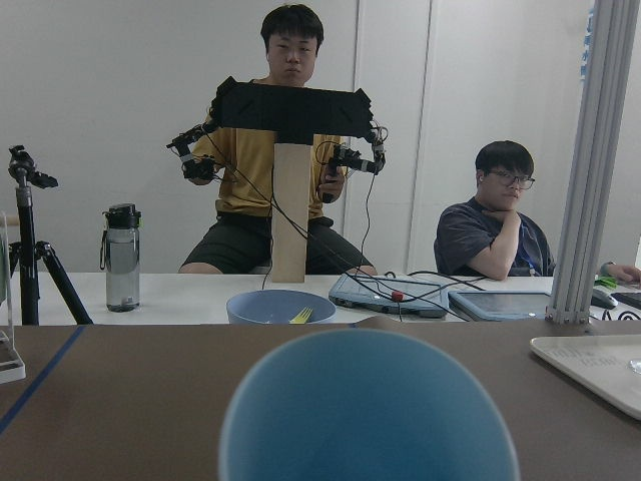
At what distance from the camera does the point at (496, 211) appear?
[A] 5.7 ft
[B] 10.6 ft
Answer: A
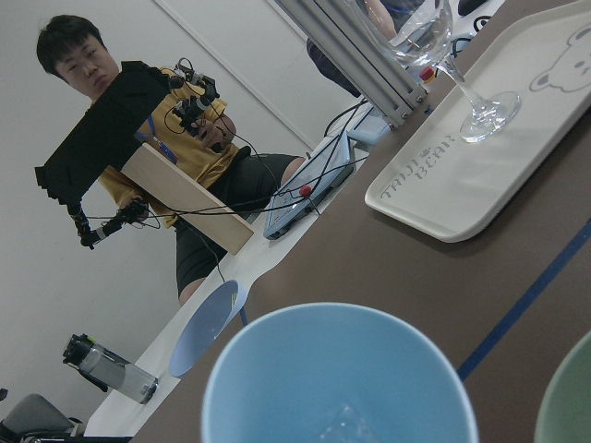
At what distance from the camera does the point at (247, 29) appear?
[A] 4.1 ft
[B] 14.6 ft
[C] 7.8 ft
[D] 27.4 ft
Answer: C
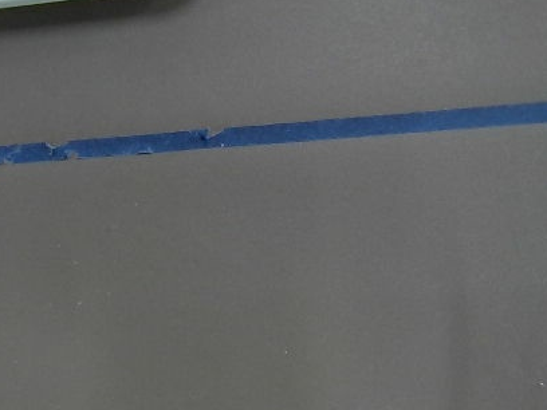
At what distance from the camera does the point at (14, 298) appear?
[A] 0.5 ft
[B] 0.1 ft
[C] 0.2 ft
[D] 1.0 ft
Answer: D
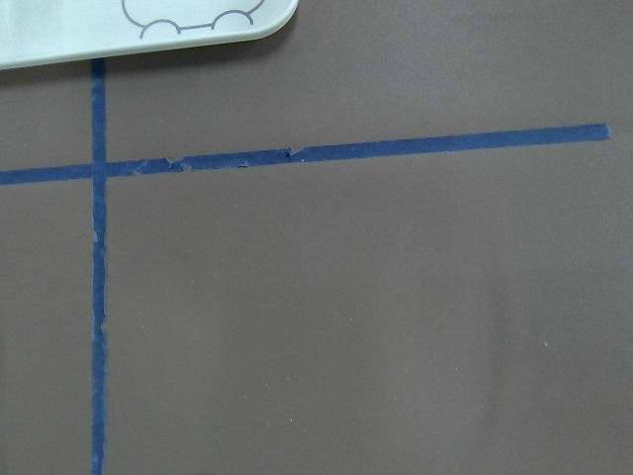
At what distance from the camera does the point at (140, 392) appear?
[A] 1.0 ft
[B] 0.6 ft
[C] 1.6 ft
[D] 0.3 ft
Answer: A
